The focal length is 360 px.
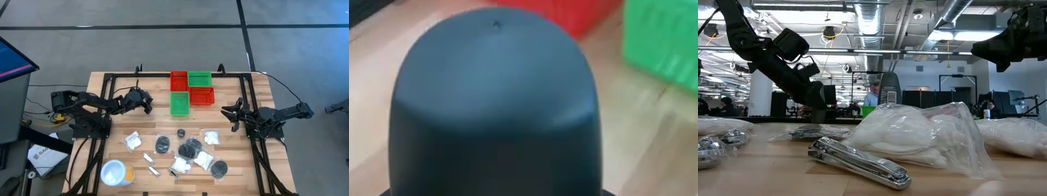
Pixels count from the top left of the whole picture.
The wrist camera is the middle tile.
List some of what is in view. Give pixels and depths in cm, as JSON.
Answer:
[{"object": "small dark grey Dove bottle", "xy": [494, 142], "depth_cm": 6.2}, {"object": "rounded cap", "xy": [494, 52], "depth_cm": 6.8}]

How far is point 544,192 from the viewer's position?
0.066 m

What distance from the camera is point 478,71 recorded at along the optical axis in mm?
66

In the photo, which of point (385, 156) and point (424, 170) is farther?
point (385, 156)

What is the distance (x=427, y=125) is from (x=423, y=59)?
1.4cm

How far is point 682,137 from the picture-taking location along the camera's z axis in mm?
194

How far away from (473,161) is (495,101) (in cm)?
1.1

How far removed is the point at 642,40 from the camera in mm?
200

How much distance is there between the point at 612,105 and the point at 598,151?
5.34 inches

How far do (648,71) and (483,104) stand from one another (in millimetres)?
174

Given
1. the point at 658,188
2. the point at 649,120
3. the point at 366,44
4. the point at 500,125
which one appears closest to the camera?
the point at 500,125

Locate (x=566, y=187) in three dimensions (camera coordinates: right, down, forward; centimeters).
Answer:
(0.8, 1.7, 6.8)

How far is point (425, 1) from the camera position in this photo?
0.263 m

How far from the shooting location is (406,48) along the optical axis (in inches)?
8.99

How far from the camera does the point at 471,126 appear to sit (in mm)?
62

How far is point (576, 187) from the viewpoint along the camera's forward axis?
69 millimetres

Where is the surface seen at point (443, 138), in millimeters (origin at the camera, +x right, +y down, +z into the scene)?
(-14, 7, 63)
